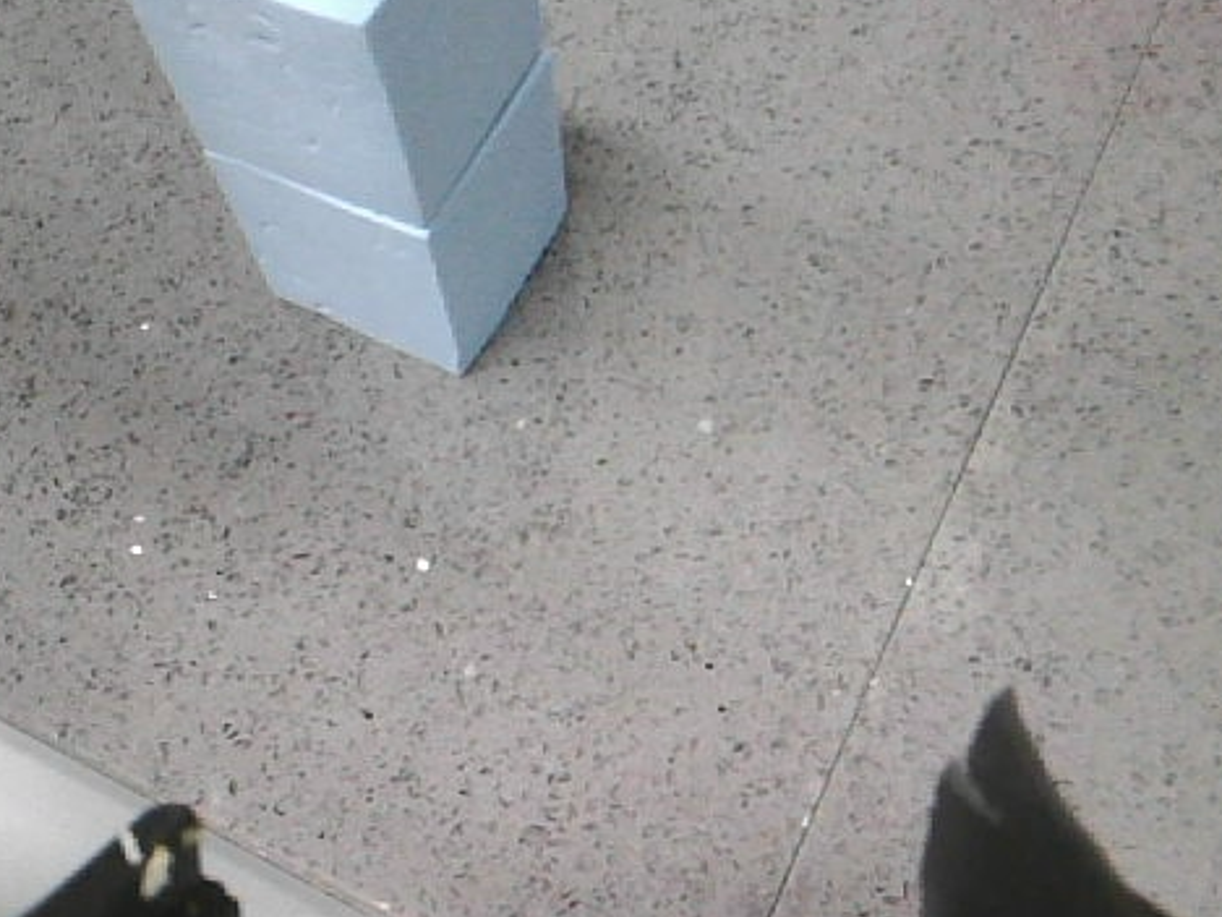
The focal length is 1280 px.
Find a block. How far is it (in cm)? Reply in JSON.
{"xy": [351, 69], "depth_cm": 24.4}
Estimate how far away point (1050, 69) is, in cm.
36.4
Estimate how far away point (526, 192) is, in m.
0.32
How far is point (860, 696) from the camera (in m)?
0.29
